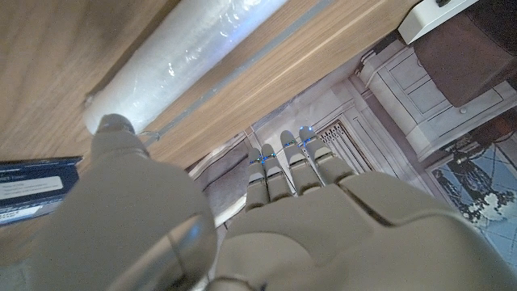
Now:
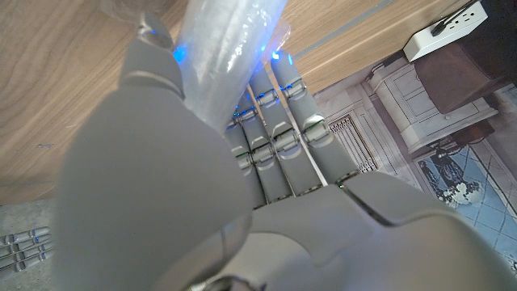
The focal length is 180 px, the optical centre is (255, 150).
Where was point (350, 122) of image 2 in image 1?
[341, 129]
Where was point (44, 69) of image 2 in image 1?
out of view
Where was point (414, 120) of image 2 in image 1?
[421, 118]
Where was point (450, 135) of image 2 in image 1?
[469, 133]
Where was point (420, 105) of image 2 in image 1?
[426, 98]
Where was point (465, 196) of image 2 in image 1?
[497, 209]
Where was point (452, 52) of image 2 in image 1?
[460, 26]
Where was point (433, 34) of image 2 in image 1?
[439, 4]
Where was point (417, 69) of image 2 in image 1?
[417, 53]
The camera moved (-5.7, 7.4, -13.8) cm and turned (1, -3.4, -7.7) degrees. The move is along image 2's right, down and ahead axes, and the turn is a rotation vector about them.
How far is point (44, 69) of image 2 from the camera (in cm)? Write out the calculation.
Match in image 1: out of view, so can't triangulate
Depth ≈ 21.8 cm
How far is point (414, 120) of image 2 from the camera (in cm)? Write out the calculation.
Match in image 1: (421, 118)
Lens distortion: small
With the camera's turn undone = (421, 118) rotated by (-1, 3.4, 7.7) degrees = (444, 144)
Shift in x = 444 - 414 = 30 px
Pixels from centre = 444 - 255 = 189 px
Depth = (focal length * move right - pixels from centre * move ahead) / shift = (180 * (-5.7) - 189 * (-13.8)) / 30 = (-1026 - (-2608.2)) / 30 = 1582.2 / 30 = 52.7 cm
